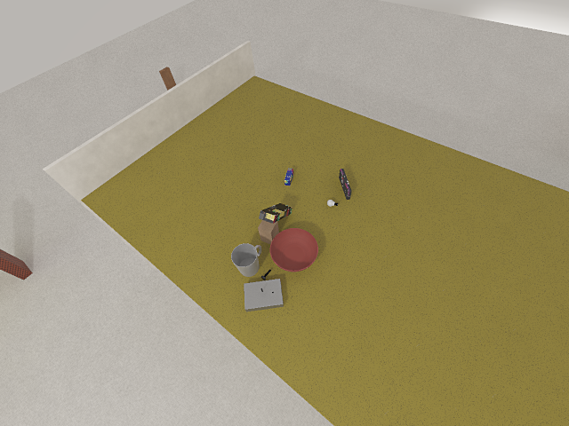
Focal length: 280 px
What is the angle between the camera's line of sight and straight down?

~35 deg

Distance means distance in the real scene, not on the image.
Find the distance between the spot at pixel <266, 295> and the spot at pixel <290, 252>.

~0.188 m

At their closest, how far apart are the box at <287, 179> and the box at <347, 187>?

~0.201 m

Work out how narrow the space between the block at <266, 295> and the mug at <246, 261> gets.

~0.031 m

